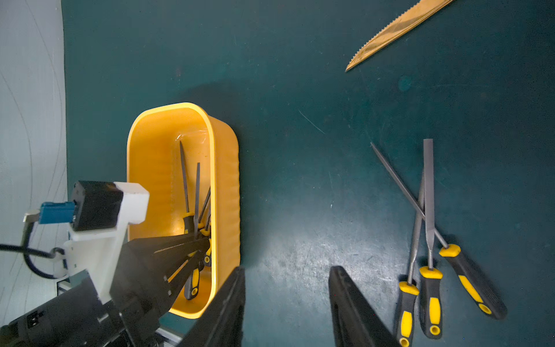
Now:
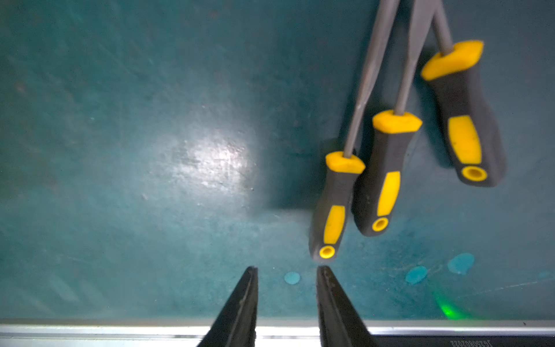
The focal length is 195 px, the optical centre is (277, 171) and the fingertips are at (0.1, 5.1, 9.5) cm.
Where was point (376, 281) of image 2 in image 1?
out of view
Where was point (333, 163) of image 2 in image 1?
[402, 287]
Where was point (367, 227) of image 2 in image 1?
[427, 330]
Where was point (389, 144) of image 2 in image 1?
[428, 283]
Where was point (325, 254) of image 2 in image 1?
[403, 343]
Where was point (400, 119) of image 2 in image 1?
[430, 271]
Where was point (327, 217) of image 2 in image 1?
[401, 318]
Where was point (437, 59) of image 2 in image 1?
[441, 249]
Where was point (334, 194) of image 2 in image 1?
[404, 304]
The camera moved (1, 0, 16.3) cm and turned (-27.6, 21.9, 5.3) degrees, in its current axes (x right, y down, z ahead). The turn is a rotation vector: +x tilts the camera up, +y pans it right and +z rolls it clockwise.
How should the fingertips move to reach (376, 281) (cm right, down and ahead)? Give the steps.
Same point in image 1: out of view, so can't triangulate
Estimated depth: about 14.1 cm
Right of the camera: about 7.2 cm
Down from the camera: about 7.4 cm
Offset = (right, down, depth) - fingertips = (7.2, 7.4, 14.1) - (0.1, 5.1, 9.5) = (7.1, 2.3, 4.6) cm
Between the fingers? no
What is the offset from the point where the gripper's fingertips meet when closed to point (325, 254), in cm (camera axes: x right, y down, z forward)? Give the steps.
Same point in image 1: (403, 343)
Lens distortion: small, but non-square pixels can throw off triangulation
Estimated depth: about 10.7 cm
Right of the camera: about 2.7 cm
Down from the camera: about 4.2 cm
Offset = (right, down, depth) - fingertips = (2.7, 4.2, 10.7) - (0.1, 5.1, 9.5) = (2.6, -0.9, 1.2) cm
Between the fingers? maybe
